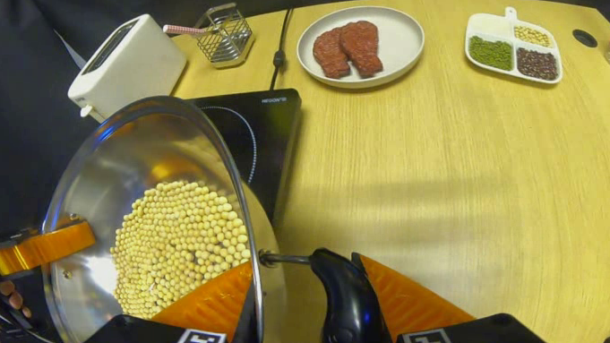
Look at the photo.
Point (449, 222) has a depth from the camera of 26.6 cm.
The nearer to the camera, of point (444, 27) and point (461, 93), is point (461, 93).
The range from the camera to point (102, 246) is 21.8 cm.
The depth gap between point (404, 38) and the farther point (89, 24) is 12.7 cm.
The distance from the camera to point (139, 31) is 39.8 cm.
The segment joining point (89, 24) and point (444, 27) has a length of 87.5 cm.
